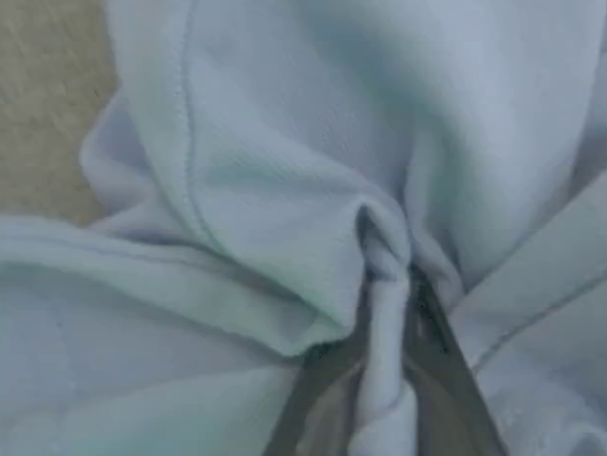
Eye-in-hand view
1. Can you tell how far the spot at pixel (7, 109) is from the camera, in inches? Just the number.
5.0
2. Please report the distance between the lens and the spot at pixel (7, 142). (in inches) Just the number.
4.9
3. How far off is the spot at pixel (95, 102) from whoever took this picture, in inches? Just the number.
5.0
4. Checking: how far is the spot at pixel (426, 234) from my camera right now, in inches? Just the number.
3.8
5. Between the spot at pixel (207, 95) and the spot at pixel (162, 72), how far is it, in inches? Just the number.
0.3
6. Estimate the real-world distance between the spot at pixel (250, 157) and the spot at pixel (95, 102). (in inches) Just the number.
2.2
